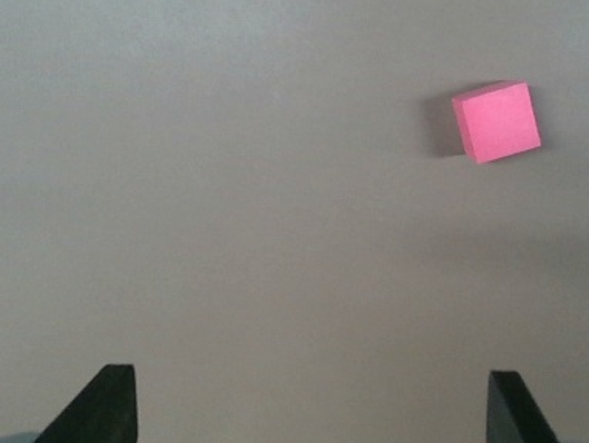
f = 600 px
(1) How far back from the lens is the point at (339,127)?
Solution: 59.1 centimetres.
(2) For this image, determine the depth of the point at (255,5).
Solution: 57.1 centimetres.
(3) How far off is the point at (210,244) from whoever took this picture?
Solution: 64.1 centimetres.
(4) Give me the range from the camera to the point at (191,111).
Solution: 60.6 centimetres.
